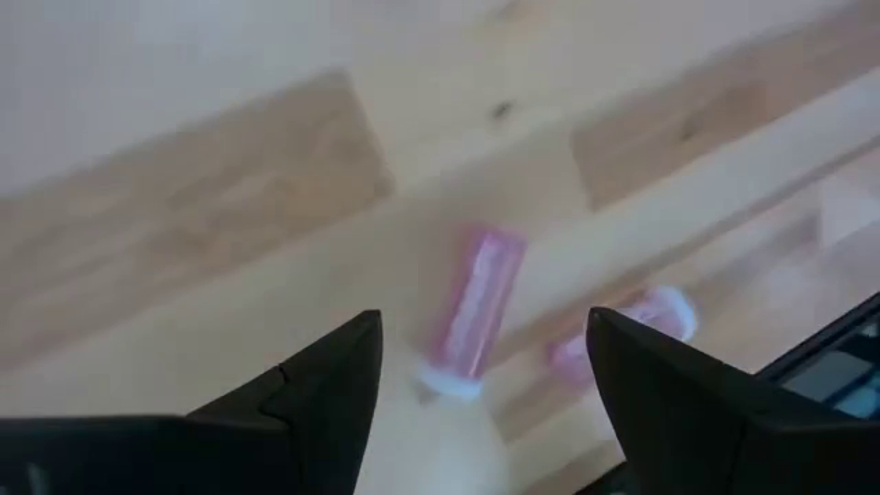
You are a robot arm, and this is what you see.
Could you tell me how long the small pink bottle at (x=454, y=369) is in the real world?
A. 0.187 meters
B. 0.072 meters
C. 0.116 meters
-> B
